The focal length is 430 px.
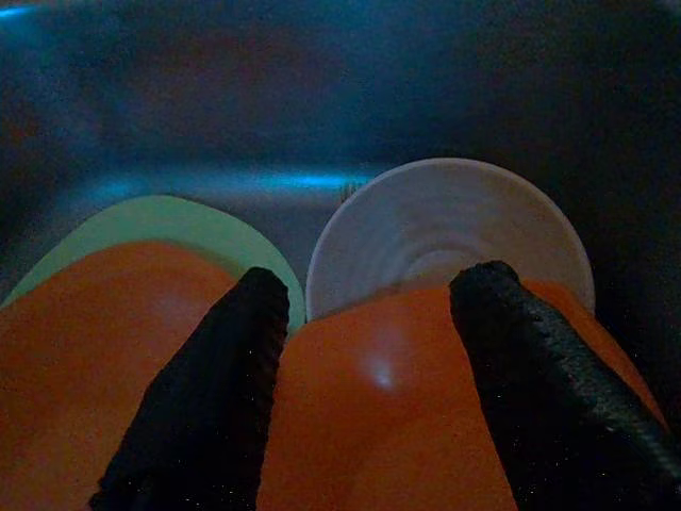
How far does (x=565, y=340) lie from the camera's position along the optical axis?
67mm

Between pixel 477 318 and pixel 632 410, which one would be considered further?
pixel 477 318

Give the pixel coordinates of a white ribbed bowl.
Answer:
[447, 228]

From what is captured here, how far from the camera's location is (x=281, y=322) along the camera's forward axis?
3.67 inches

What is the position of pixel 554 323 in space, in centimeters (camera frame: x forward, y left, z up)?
(7.1, -3.6, -1.2)

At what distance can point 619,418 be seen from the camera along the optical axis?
0.055 metres

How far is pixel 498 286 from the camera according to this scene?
0.275ft

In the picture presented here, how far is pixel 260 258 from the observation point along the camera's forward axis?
0.324 meters

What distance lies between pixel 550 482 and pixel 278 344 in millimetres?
54

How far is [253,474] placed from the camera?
0.225 feet

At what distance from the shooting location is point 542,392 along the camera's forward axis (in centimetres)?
6.4

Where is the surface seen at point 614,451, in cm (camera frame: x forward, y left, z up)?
(5.4, -3.5, -2.6)

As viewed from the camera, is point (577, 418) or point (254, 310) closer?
point (577, 418)

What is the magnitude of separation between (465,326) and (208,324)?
0.180ft

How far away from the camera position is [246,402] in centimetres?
6.7
